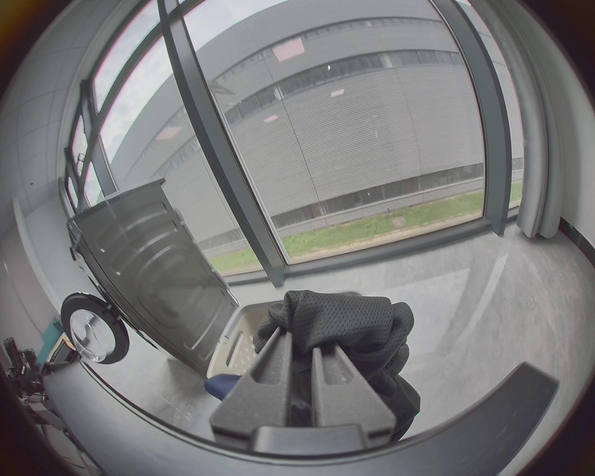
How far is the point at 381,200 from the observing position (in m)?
0.811

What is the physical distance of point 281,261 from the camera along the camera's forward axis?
1.089 metres

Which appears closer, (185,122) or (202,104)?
(202,104)

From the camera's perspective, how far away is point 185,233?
590mm

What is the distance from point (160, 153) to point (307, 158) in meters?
1.023

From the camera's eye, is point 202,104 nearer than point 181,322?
No

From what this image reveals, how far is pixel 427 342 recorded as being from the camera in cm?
42.1

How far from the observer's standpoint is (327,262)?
990 mm

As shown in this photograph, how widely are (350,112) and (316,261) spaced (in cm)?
86.6

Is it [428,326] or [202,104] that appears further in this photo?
[202,104]

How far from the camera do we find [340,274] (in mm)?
935

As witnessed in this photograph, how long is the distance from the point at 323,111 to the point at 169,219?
83.0 cm

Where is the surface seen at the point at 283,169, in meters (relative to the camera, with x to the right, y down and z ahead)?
(-0.076, -0.368, 0.820)

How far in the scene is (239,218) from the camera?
2.695ft

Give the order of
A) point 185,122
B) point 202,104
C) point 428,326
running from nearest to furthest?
1. point 428,326
2. point 202,104
3. point 185,122

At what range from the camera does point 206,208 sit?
1001 millimetres

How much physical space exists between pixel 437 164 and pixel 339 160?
55.4cm

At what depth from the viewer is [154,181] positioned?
0.477 m

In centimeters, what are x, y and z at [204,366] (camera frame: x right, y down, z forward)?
(-38.1, 52.3, 48.4)

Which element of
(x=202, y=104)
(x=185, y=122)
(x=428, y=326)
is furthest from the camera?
(x=185, y=122)

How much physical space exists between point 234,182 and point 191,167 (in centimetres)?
38.2

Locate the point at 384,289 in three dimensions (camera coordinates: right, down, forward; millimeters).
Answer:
(430, 257, 719)

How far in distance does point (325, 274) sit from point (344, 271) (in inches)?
4.70
